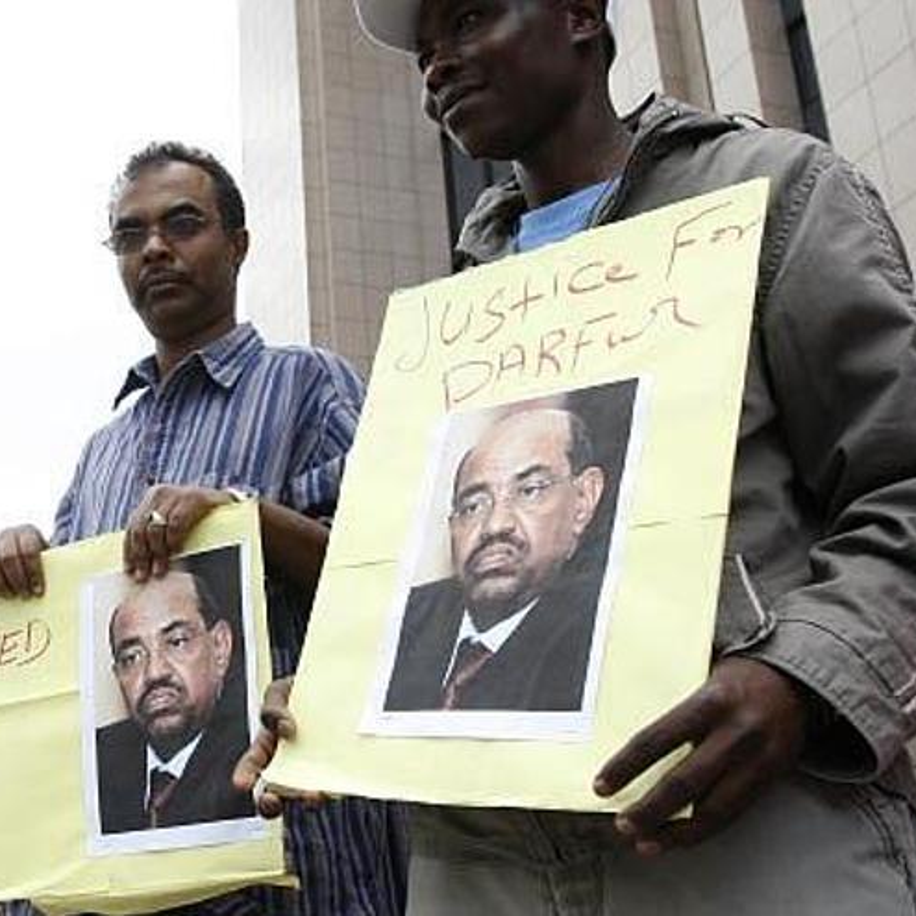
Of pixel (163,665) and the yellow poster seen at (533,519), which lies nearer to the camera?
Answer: the yellow poster seen at (533,519)
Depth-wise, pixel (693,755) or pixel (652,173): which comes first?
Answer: pixel (693,755)
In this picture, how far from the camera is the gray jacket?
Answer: 6 feet
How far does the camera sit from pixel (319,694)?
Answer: 6 feet
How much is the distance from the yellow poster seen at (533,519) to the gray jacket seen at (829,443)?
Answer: 1 foot
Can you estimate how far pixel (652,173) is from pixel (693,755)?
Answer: 2 feet
